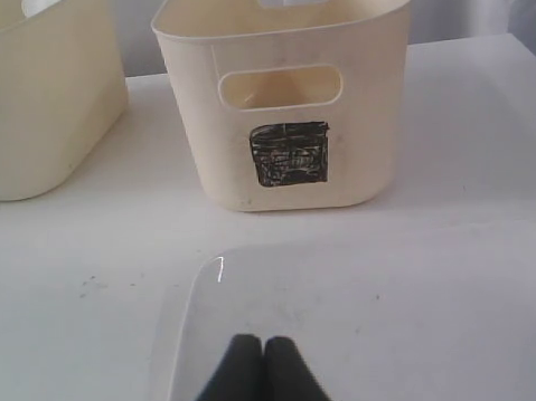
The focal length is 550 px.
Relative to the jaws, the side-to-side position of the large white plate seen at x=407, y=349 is 8.8 centimetres to the right.
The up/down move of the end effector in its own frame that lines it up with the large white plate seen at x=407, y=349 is 10.9 centimetres down.
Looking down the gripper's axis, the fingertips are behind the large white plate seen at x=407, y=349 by 17.4 centimetres.
